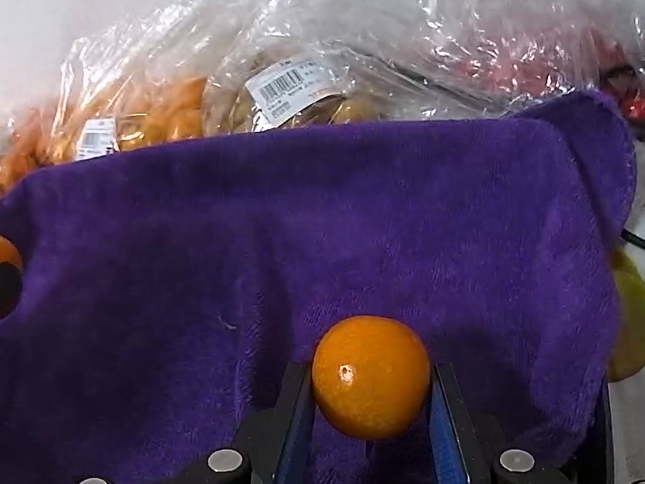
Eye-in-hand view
The vertical direction in the picture that takes the purple towel at x=187, y=268 to the oval orange fruit at x=371, y=366 is down.
The oval orange fruit at x=371, y=366, compared to the purple towel at x=187, y=268, appears on the right side in the image.
Pushing the purple towel at x=187, y=268 to the oval orange fruit at x=371, y=366 moves it, in depth from the camera, closer
